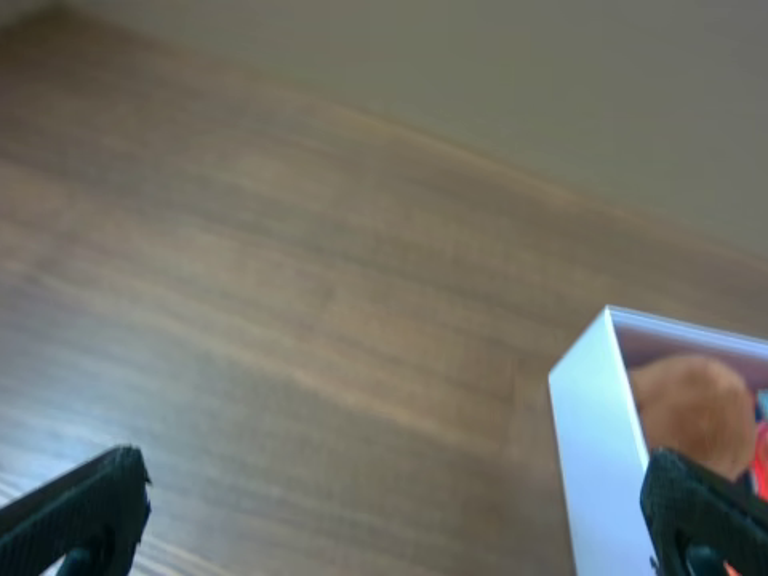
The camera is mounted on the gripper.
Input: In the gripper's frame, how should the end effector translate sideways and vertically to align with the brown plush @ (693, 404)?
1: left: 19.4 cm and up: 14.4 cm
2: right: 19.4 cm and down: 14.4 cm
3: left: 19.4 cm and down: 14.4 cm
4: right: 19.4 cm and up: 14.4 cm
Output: 2
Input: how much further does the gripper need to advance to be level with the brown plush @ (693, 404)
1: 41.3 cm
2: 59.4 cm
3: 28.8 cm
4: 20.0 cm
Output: 4
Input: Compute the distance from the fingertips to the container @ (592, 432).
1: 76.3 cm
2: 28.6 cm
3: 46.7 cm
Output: 2
